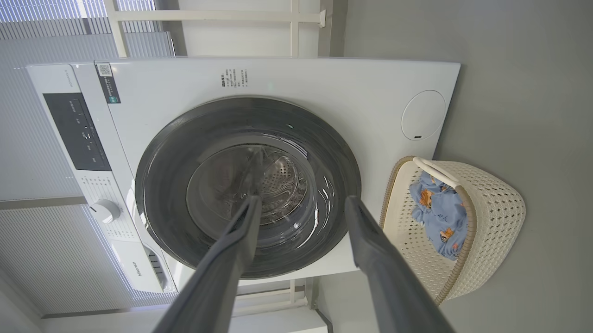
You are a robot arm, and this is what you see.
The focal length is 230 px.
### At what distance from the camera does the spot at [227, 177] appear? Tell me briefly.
It's about 521 mm away.

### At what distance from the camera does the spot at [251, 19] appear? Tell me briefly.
It's about 1041 mm away.

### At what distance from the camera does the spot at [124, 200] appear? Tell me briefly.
It's about 462 mm away.

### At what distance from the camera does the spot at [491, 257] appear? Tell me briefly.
It's about 372 mm away.

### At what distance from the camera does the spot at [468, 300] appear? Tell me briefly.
It's about 483 mm away.

